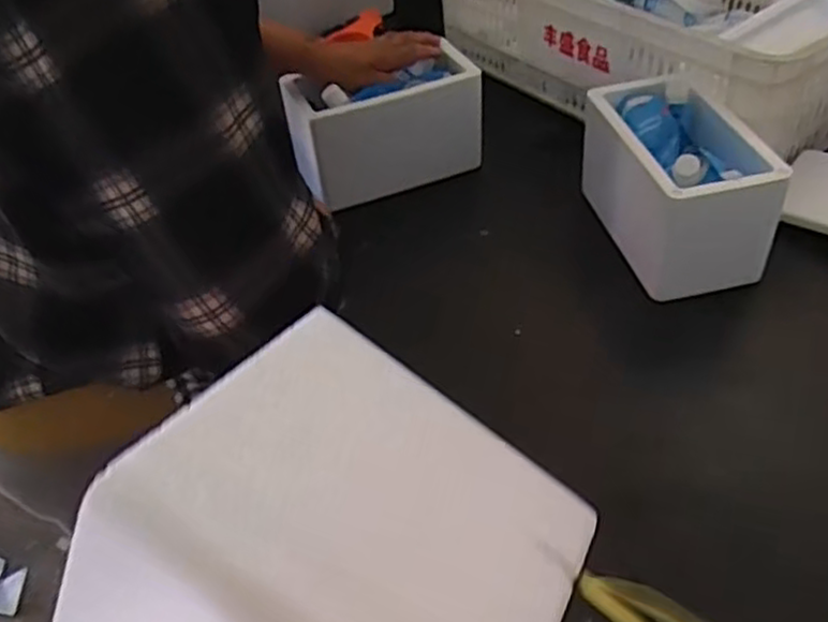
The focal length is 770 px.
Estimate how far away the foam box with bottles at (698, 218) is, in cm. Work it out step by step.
Opposite edges: (674, 76), (674, 300)
True span ~ 24.2 cm
Span in the image = 300 - 76 = 224 px
Depth = focal length * true span / span in the image = 770 * 24.2 / 224 = 83.2 cm
